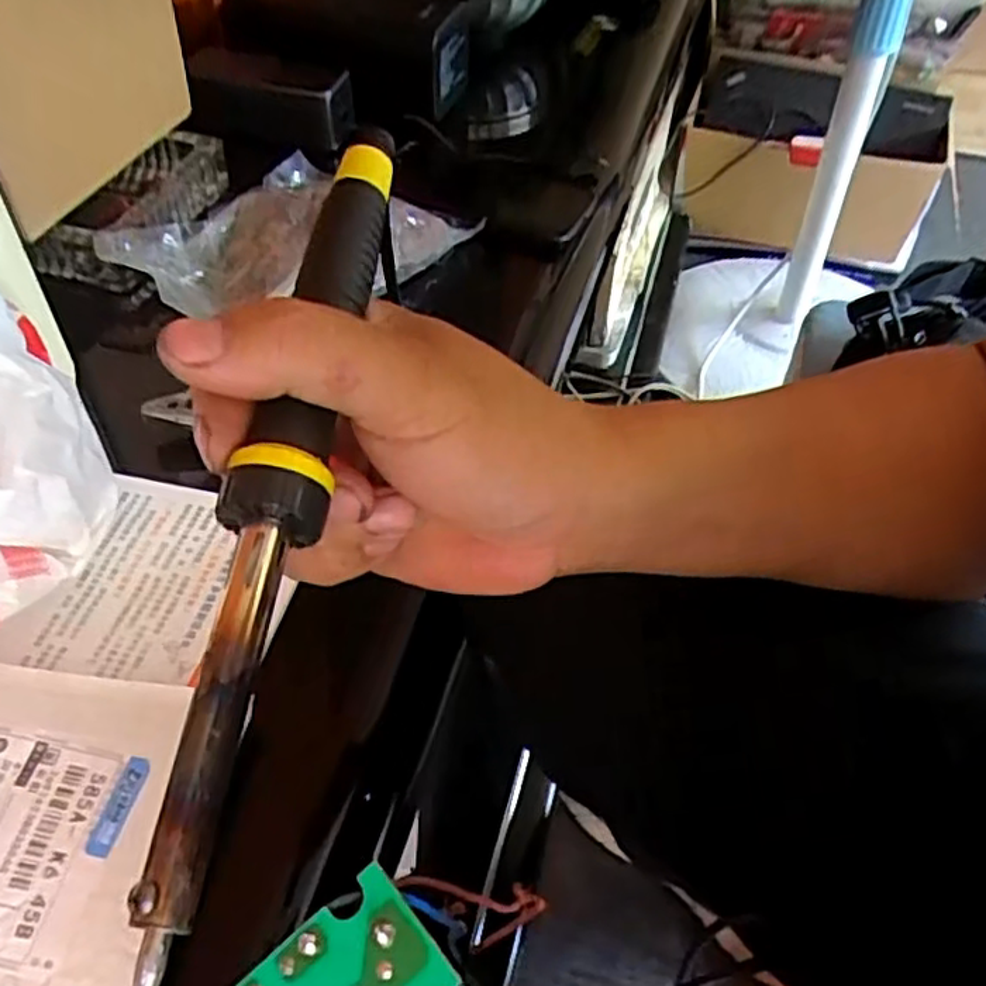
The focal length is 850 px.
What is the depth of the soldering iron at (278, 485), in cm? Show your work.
Edges: (364, 129), (166, 932)
Physical span across the view ≈ 20.2 cm
Span in the image = √((364 - 166)² + (932 - 129)²) = 827 px
Distance from the camera = focal length · physical span / span in the image = 850 · 20.2 / 827 = 20.8 cm
